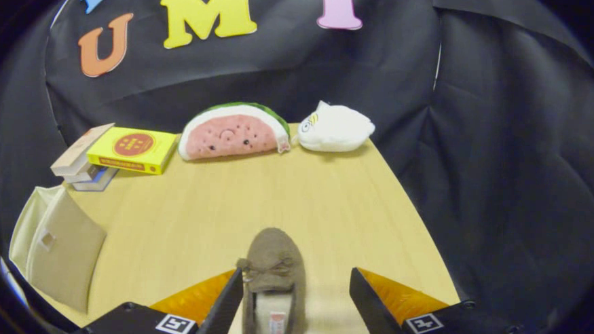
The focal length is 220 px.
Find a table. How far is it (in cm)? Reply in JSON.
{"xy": [297, 200], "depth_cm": 44.6}
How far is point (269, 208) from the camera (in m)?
0.427
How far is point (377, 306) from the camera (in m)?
0.092
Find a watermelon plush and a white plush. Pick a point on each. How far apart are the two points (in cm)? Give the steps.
Watermelon plush: at (234, 131), depth: about 51.3 cm
White plush: at (335, 127), depth: about 52.0 cm
Gap across the image: about 24.9 cm
Depth gap = 52.0 - 51.3 = 0.7 cm
Total distance = sqrt(gap across the image^2 + depth gap^2) = sqrt(24.9^2 + 0.7^2) = 24.9 cm
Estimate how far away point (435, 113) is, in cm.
77.2
